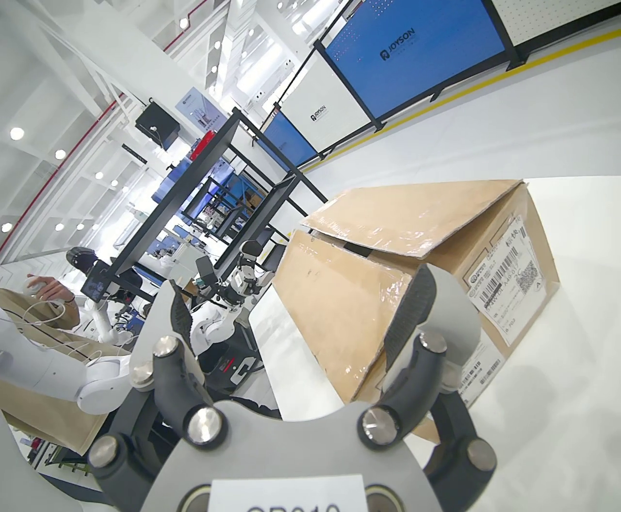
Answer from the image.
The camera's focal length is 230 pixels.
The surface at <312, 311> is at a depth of 0.303m.
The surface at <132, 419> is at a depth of 0.071m.
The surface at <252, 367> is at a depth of 1.429m.
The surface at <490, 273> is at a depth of 0.205m.
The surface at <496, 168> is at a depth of 1.148m.
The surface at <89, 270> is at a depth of 1.389m.
